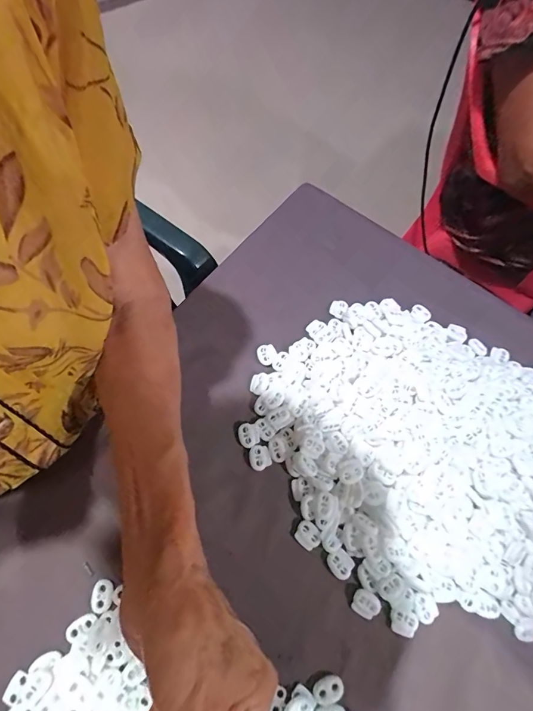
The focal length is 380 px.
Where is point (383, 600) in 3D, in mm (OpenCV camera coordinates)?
(94, 197, 306)

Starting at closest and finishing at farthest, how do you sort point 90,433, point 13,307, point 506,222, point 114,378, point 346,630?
point 13,307
point 114,378
point 346,630
point 90,433
point 506,222

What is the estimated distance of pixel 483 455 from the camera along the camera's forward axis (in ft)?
1.10

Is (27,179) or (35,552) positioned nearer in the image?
(27,179)

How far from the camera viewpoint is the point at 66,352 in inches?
10.40

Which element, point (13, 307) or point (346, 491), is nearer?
point (13, 307)

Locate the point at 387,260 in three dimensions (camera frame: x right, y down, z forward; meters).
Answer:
(0.154, -0.121, 0.485)

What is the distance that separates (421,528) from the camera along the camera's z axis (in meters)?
0.31

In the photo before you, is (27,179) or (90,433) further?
(90,433)

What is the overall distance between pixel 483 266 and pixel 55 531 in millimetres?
751

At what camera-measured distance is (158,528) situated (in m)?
0.21

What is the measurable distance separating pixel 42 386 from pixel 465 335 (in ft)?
1.31

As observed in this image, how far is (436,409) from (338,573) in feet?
0.55

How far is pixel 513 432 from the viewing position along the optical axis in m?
0.34

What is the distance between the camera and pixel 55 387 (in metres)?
0.29

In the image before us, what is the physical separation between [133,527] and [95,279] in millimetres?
146

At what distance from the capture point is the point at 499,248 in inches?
25.29

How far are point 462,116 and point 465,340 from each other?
38.0 cm

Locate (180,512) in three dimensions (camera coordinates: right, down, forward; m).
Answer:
(-0.049, 0.089, 0.215)

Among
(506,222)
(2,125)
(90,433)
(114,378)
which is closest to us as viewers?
(2,125)

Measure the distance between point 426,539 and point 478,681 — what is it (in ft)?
0.36

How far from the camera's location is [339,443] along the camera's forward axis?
1.129ft

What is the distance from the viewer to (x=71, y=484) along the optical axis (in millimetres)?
326
